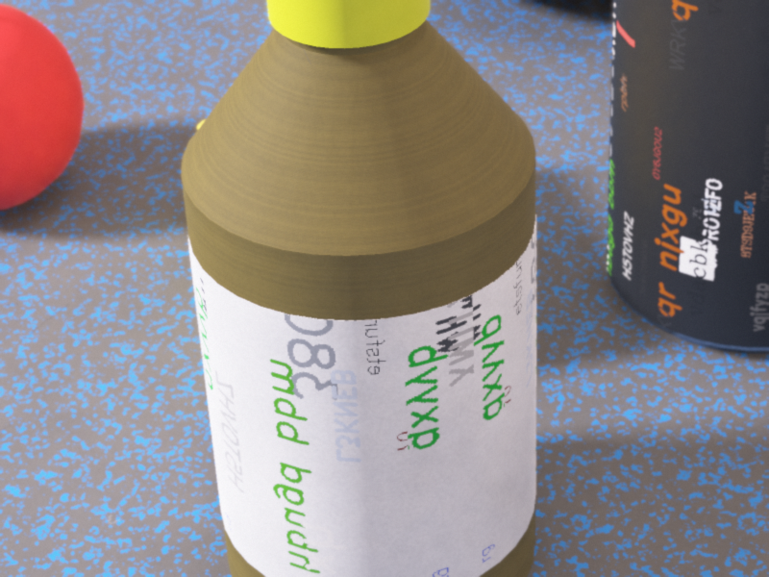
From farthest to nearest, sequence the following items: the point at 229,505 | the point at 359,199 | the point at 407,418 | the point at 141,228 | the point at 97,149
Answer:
1. the point at 97,149
2. the point at 141,228
3. the point at 229,505
4. the point at 407,418
5. the point at 359,199

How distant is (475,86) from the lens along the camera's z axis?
14.65 inches

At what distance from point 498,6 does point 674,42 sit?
0.680 ft

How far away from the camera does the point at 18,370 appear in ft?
1.640

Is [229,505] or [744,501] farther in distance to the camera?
[744,501]

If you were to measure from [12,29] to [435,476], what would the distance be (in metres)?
0.215

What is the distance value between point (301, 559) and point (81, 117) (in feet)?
0.636

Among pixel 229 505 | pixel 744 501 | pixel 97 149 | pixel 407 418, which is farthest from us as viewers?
pixel 97 149

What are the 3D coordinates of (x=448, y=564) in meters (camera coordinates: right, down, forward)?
(0.013, 0.056, 0.403)

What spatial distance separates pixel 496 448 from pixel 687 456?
83 mm

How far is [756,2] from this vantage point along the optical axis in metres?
0.433

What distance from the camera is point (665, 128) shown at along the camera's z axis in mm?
463

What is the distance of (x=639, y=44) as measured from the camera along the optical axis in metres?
0.459

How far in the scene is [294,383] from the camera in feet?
1.231

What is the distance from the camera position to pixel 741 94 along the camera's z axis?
1.465 feet

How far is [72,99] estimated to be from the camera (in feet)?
1.789

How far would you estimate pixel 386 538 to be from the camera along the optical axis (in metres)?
0.395

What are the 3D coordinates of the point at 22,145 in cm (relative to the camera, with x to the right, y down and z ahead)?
(-9.8, -3.9, 53.2)

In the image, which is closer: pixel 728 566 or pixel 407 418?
pixel 407 418

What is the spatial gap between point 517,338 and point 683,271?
0.106 meters

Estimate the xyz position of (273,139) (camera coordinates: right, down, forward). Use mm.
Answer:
(-20, -27, 360)

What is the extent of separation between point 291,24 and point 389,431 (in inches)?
3.18

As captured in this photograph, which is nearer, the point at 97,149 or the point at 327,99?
the point at 327,99
